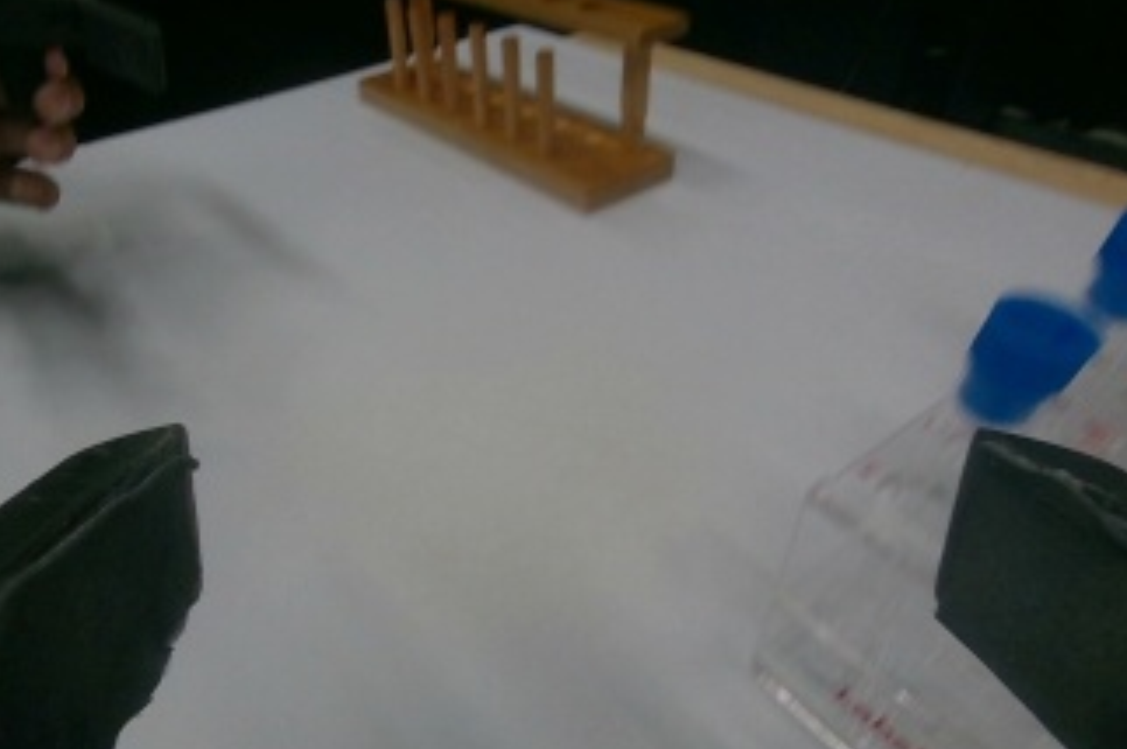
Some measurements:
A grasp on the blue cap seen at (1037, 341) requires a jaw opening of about 16 mm.
